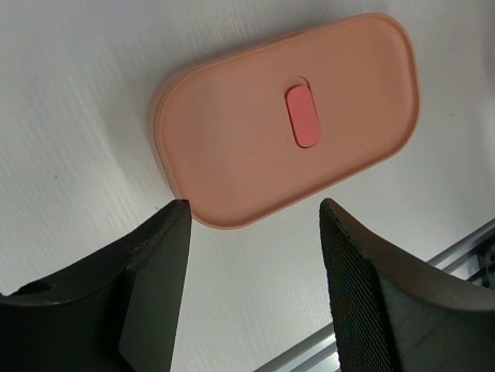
How wide is the pink oval lid at pixel 261,127, for grasping purposes? No need to be exact. Write numbers in words. -> Ten centimetres
Camera-to-pink oval lid at pixel 261,127 range? No need to be exact. Write numbers in words. -> Twenty-six centimetres
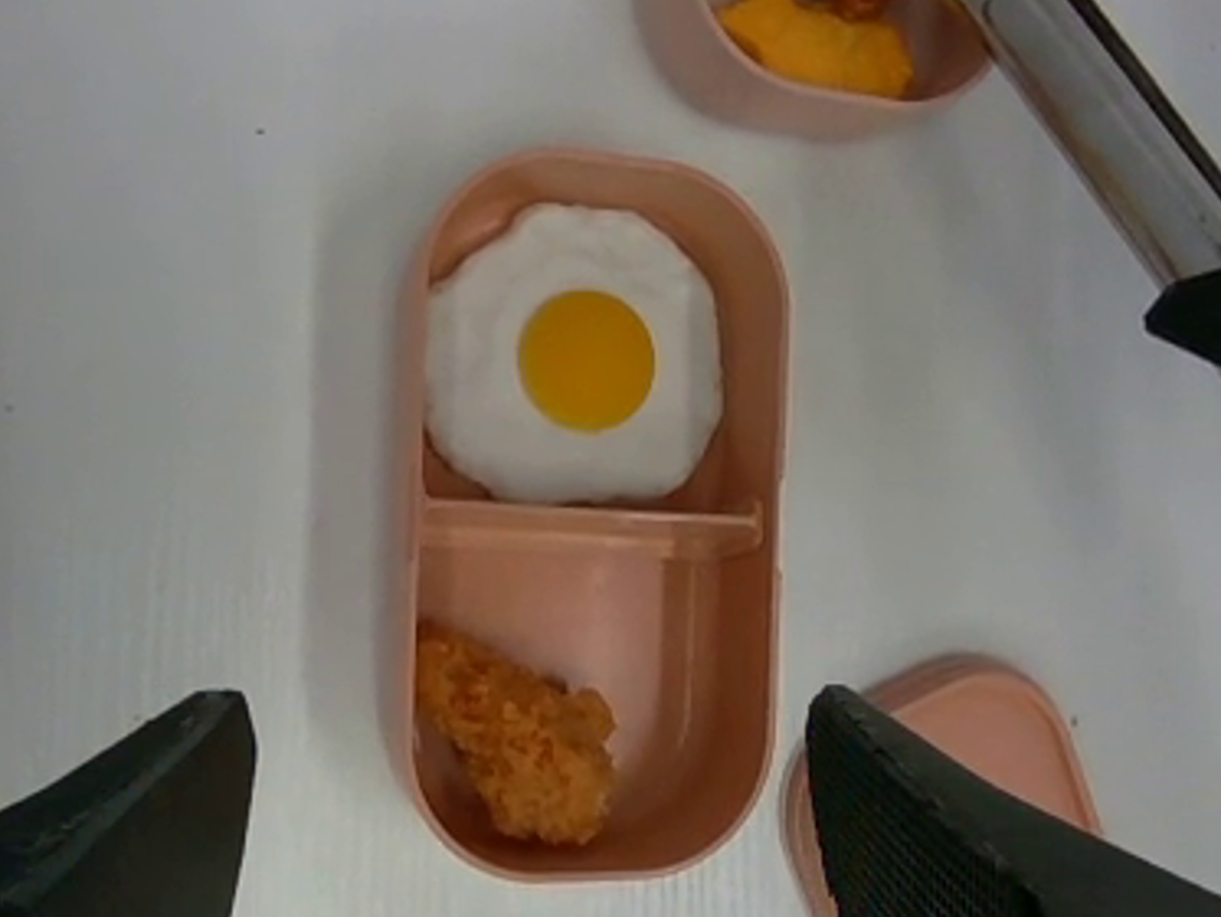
How wide is the egg, for grasping purposes? No need to be exact. Write numbers in words. -> Nine centimetres
Camera-to-egg range? No need to be exact. Write numbers in words. -> Thirty-six centimetres
